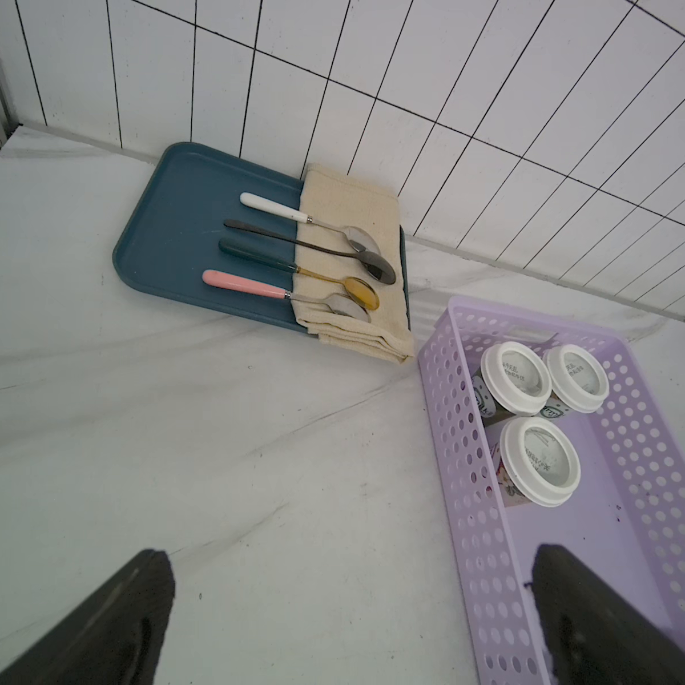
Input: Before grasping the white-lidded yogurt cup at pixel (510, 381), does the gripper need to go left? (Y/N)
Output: N
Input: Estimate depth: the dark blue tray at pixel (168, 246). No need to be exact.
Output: 395 mm
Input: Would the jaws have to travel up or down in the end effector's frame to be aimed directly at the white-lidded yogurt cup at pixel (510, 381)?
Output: down
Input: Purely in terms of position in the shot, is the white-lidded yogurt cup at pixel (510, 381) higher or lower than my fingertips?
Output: higher
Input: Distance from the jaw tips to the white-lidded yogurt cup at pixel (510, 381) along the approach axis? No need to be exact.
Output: 236 mm
